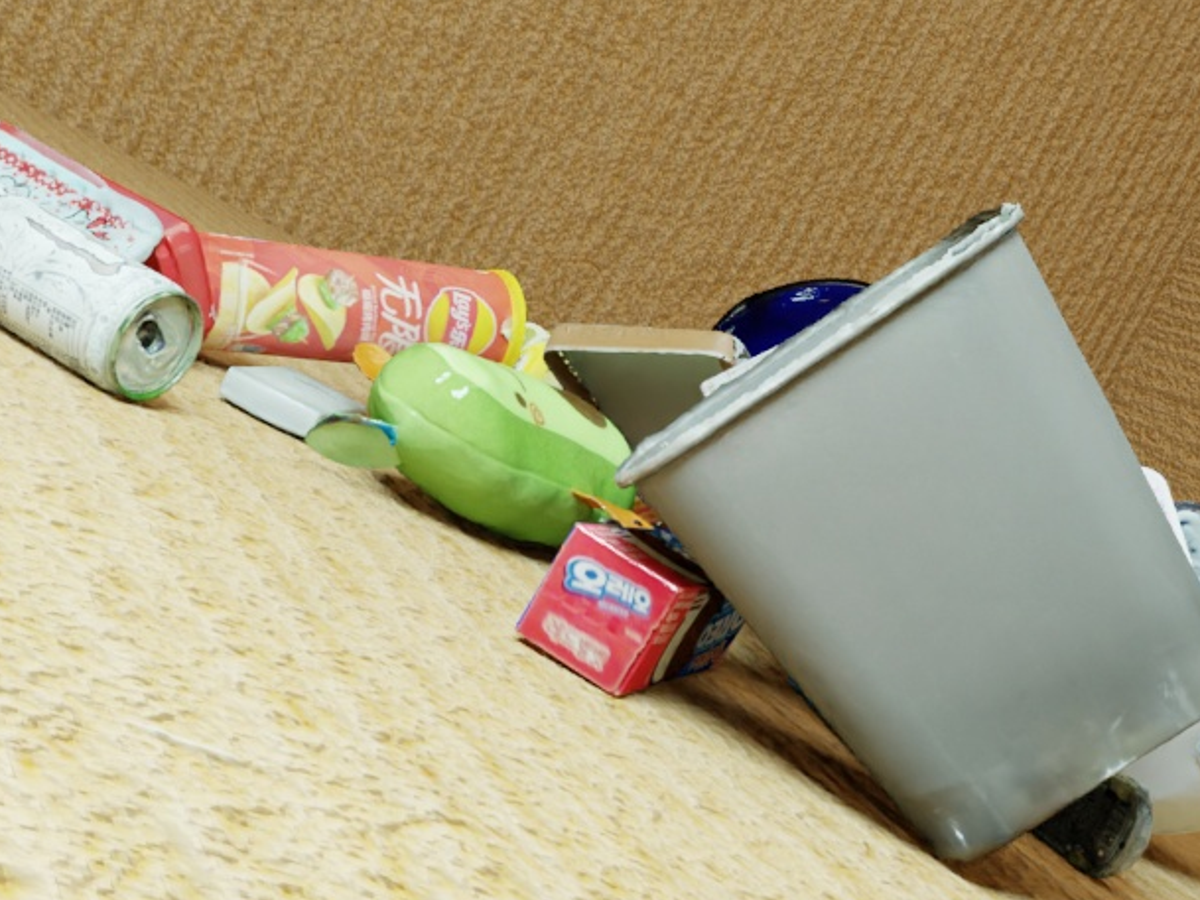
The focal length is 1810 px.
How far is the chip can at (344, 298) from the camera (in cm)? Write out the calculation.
Opposite edges: (211, 288), (529, 327)
Actual size across the line of sight ≈ 19.6 cm
Size in pixels = √((529 − 211)² + (327 − 288)²) = 320 px
Distance from the camera = focal length × actual size ÷ size in pixels = 1810 × 19.6 ÷ 320 = 110.9 cm
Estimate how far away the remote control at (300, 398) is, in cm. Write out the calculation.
Opposite edges: (219, 385), (363, 407)
Actual size across the line of sight ≈ 8.2 cm
Size in pixels = √((363 − 219)² + (407 − 385)²) = 146 px
Distance from the camera = focal length × actual size ÷ size in pixels = 1810 × 8.2 ÷ 146 = 101.7 cm
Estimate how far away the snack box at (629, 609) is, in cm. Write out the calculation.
Opposite edges: (556, 552), (723, 656)
Actual size across the line of sight ≈ 9.2 cm
Size in pixels = √((723 − 556)² + (656 − 552)²) = 197 px
Distance from the camera = focal length × actual size ÷ size in pixels = 1810 × 9.2 ÷ 197 = 84.5 cm
